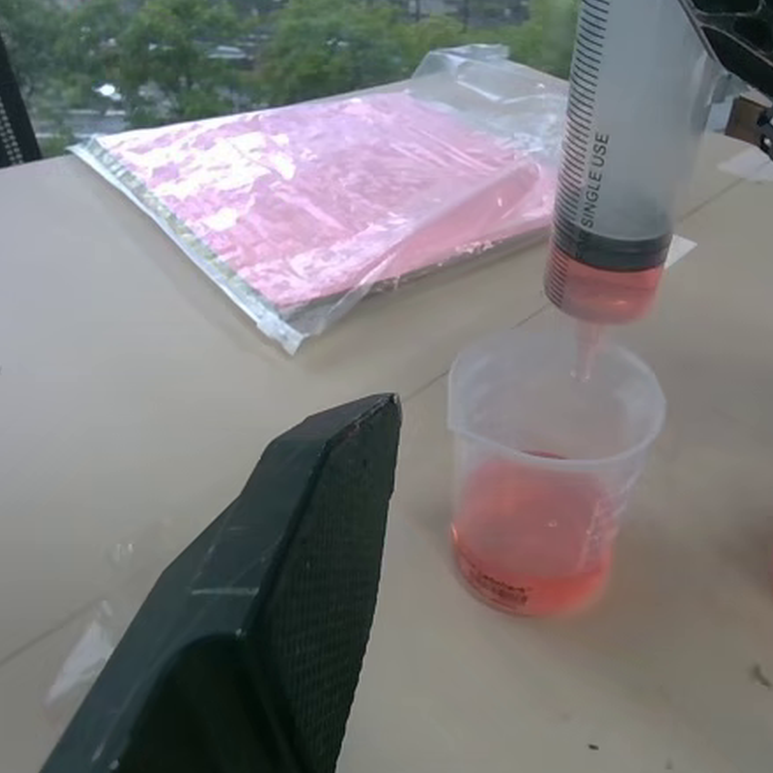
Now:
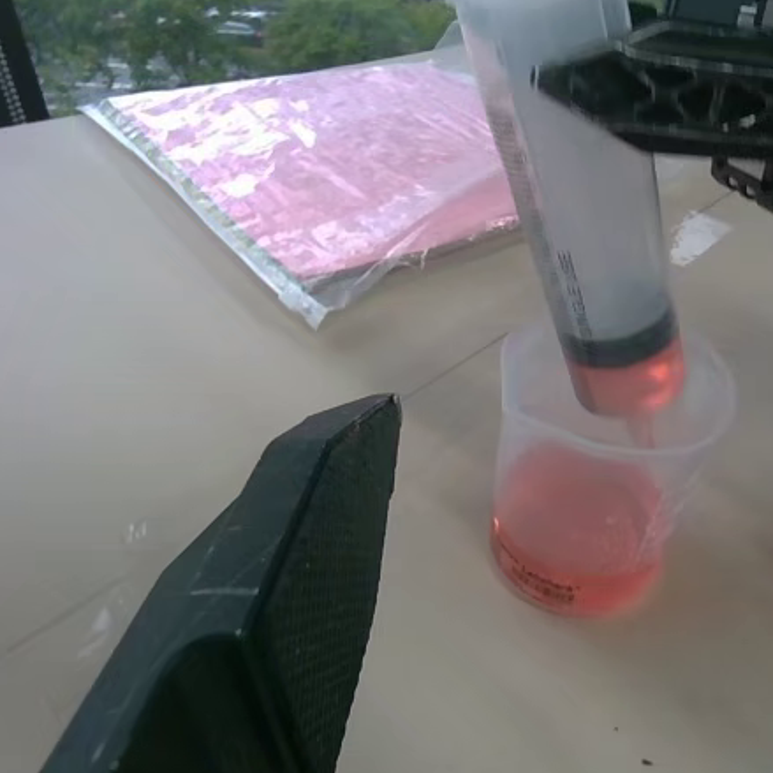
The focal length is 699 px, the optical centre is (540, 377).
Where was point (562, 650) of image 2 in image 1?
[516, 648]
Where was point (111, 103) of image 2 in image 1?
[99, 142]
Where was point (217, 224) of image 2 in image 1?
[199, 257]
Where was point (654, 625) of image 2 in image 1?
[603, 624]
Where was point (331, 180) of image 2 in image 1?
[309, 210]
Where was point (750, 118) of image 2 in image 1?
moved
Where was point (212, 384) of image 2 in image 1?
[195, 410]
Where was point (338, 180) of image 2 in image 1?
[316, 210]
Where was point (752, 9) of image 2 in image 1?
moved
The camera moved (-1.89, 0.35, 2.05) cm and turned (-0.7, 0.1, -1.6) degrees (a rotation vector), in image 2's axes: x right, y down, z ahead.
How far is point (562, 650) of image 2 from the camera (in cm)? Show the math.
Match in image 1: (516, 648)
Lens distortion: small
With the camera's turn undone = (516, 648) rotated by (0.7, -0.1, 1.6) degrees = (507, 637)
Disparity in x = 507 - 562 = -55 px
Pixels from centre = 507 - 540 = -33 px
Depth = (focal length · move right - pixels from centre · move ahead) / disparity = (699 · (-1.89) - (-33) · 2.05) / (-55) = (-1321.11 - (-67.65)) / (-55) = -1253.46 / (-55) = 22.8 cm
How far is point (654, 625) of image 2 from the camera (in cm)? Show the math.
Match in image 1: (603, 624)
Lens distortion: small
With the camera's turn undone = (603, 624) rotated by (0.7, -0.1, 1.6) degrees = (595, 616)
Disparity in x = 595 - 654 = -59 px
Pixels from centre = 595 - 540 = 55 px
Depth = (focal length · move right - pixels from centre · move ahead) / disparity = (699 · (-1.89) - 55 · 2.05) / (-59) = (-1321.11 - 112.75) / (-59) = -1433.86 / (-59) = 24.3 cm
